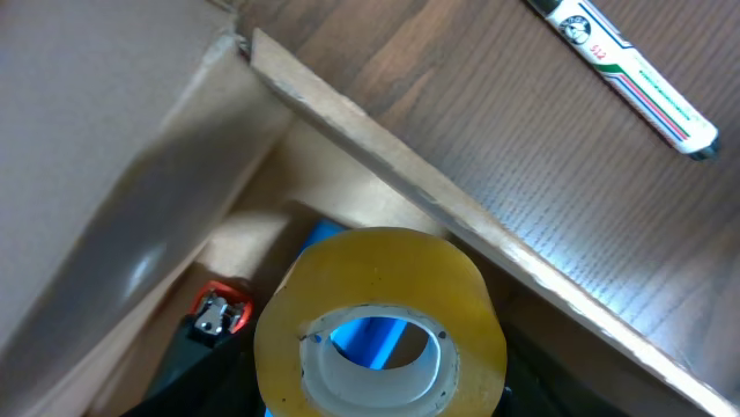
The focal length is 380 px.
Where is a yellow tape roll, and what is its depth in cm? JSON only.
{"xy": [391, 272], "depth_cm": 7.6}
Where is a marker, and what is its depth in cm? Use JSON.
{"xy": [576, 19], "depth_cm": 15.4}
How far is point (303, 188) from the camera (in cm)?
16.4
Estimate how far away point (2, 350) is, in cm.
6.8
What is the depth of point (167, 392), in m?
0.06
